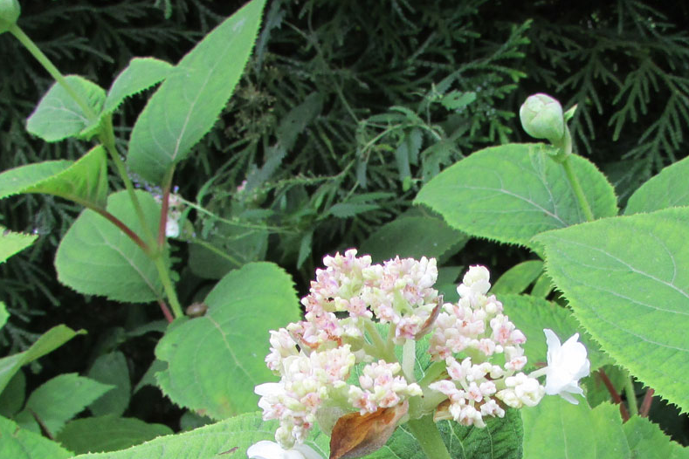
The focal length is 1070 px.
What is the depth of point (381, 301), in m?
0.31
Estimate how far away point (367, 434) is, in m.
0.30
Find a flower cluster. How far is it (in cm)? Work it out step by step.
Pixel: (383, 359)
Opposite edges: (258, 388), (575, 338)
Span in the image = sqrt((575 - 258)**2 + (388 - 338)**2) = 321 px
Physical span ~ 9.4 cm
Distance = focal length * physical span / span in the image = 1070 * 9.4 / 321 = 31.3 cm
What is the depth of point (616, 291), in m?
0.40
